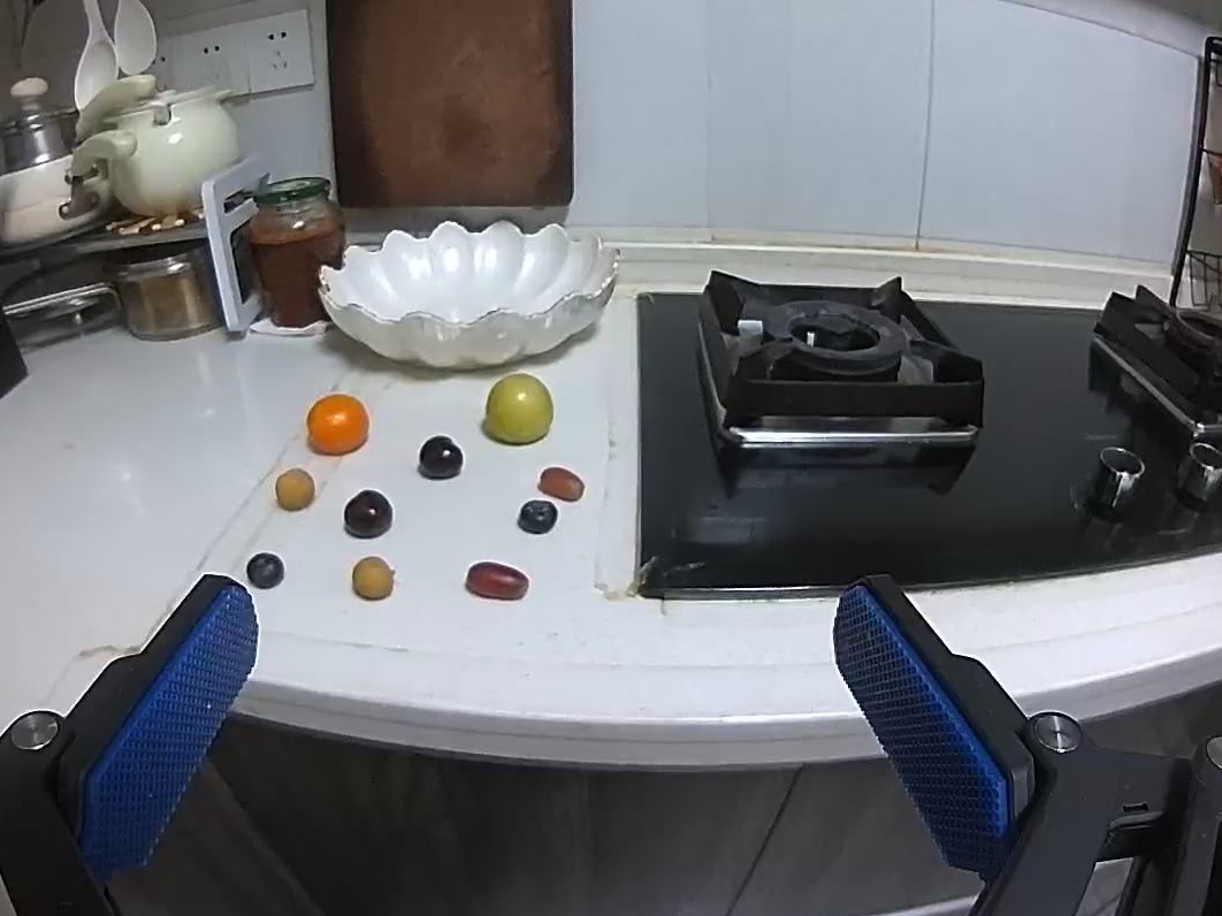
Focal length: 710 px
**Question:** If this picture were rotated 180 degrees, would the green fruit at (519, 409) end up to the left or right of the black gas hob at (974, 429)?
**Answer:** Right.

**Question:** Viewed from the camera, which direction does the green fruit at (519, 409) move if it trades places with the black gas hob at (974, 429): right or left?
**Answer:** Right.

